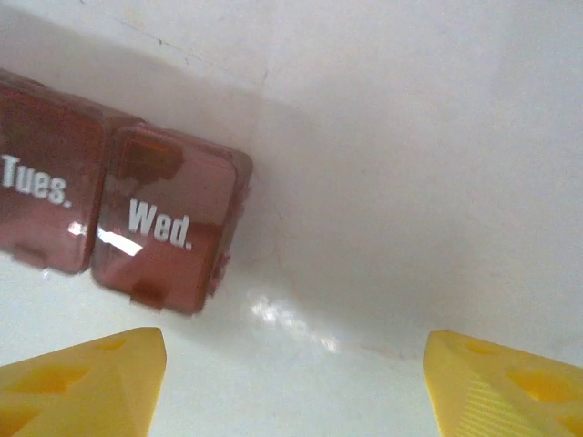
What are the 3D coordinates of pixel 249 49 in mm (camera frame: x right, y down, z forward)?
(-10, -42, 88)

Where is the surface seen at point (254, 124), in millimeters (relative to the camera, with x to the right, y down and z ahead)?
(-9, -24, 92)

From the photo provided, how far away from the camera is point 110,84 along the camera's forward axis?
0.093 m

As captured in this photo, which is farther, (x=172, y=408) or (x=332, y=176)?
(x=172, y=408)

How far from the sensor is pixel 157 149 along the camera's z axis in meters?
0.073

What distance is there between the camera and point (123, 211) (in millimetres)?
77

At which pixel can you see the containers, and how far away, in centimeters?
[165,228], 7.7 centimeters

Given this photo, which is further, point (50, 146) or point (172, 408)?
point (172, 408)

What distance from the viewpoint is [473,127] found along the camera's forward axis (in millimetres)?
88

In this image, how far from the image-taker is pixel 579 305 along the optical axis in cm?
9.6

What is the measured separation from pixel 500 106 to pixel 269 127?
0.057m

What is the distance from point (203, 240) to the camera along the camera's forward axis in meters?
0.077

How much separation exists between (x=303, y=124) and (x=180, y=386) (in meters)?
0.091

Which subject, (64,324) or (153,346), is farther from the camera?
(64,324)

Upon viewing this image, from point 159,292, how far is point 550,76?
0.104 m

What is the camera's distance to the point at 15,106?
0.242ft

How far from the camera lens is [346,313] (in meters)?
0.103

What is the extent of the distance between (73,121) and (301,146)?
0.052 m
